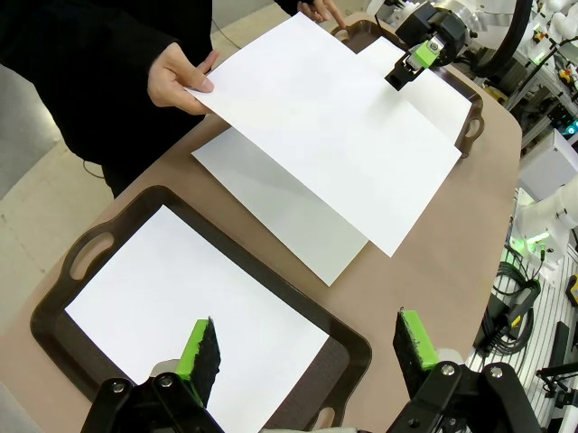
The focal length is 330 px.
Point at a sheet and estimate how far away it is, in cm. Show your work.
Pixel: (326, 243)
Edge pixels: (213, 139), (348, 262)
Apparent size = √((348 − 213)² + (262 − 139)²) = 183 px
Real size ≈ 28.9 cm
Distance from the camera = focal length × real size ÷ apparent size = 330 × 28.9 ÷ 183 = 52.1 cm
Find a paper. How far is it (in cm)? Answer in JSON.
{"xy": [167, 280], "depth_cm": 40.6}
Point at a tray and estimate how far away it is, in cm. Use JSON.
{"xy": [326, 385], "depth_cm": 39.5}
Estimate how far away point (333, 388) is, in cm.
39.5
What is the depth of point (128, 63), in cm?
32.5
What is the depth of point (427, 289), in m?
0.49
